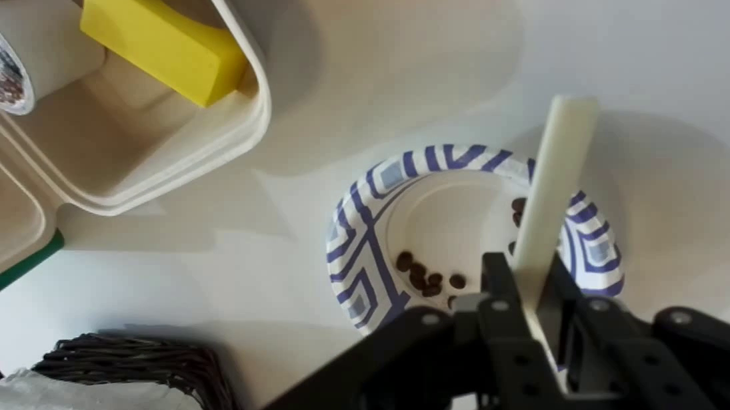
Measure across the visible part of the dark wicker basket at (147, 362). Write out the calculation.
True span ≈ 13.4 cm
Edge pixels: (69, 339), (239, 400)
Apparent span = √((239 − 69)² + (400 − 339)²) = 181 px
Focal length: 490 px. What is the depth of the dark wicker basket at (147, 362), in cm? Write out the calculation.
Distance from the camera = focal length × true span ÷ apparent span = 490 × 13.4 ÷ 181 = 36.3 cm
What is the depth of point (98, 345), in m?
0.371
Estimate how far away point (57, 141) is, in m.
0.257
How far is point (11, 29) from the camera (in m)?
0.208
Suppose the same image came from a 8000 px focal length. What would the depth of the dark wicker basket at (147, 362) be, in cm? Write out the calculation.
Distance from the camera = focal length × true span ÷ apparent span = 8000 × 13.4 ÷ 181 = 592.3 cm
